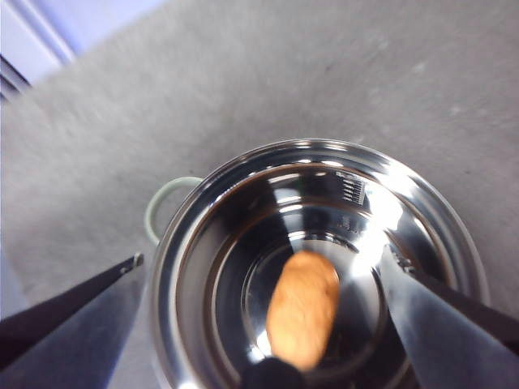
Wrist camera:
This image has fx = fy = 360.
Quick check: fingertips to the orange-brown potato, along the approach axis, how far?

12.1 cm.

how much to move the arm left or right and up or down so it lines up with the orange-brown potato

3.1 cm to the right / 10.7 cm down.

